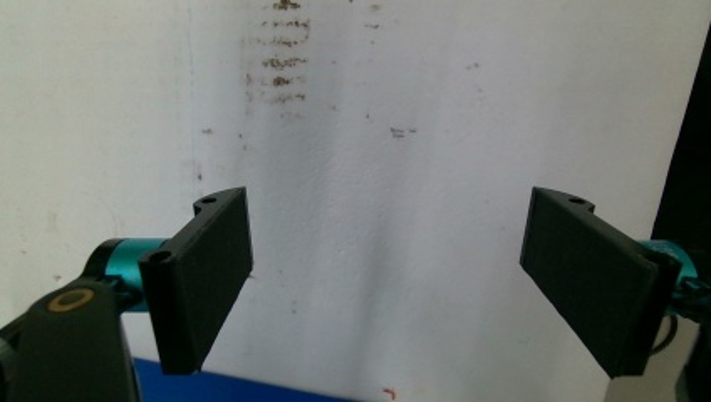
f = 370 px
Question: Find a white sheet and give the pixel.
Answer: (403, 101)

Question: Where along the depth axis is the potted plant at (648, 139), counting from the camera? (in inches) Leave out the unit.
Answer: no potted plant in this image

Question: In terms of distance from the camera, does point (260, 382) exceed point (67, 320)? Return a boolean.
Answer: true

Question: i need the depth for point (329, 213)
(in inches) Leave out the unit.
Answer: 9.7

